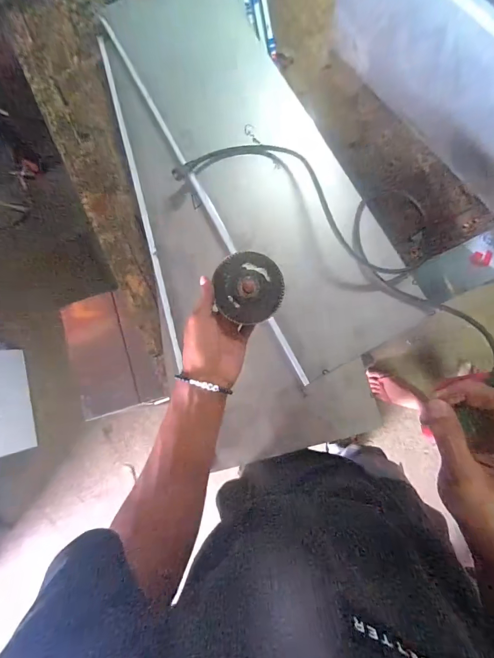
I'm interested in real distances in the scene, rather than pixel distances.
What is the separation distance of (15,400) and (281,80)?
1.486 meters

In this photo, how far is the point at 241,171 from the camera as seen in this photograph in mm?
614

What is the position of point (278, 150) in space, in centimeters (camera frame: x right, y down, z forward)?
(5.9, -33.3, 61.9)

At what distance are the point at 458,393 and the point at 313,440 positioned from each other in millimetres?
313

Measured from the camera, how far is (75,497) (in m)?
1.401

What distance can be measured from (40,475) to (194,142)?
152.1 cm

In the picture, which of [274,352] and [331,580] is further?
[274,352]

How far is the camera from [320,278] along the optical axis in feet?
1.883

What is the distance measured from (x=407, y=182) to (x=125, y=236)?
53.9 centimetres

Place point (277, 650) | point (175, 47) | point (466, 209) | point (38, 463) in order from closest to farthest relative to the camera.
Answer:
point (277, 650) < point (466, 209) < point (175, 47) < point (38, 463)

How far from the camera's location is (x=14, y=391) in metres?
1.386

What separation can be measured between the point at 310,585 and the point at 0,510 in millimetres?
1564

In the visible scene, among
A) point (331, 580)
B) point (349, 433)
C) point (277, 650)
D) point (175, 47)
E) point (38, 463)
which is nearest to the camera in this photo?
point (277, 650)

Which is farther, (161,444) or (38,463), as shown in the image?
(38,463)

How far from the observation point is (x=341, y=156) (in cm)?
64.4

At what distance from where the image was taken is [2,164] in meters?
1.458

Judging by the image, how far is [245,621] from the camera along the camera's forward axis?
33.5 cm

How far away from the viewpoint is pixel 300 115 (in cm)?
62.0

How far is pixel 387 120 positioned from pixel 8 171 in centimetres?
161.4

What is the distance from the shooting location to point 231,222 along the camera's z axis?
59.9 centimetres

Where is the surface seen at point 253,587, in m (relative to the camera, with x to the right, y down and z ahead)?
(0.007, 0.277, 0.356)

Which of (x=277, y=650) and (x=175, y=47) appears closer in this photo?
(x=277, y=650)

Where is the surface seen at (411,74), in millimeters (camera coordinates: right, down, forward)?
(275, -424, 554)
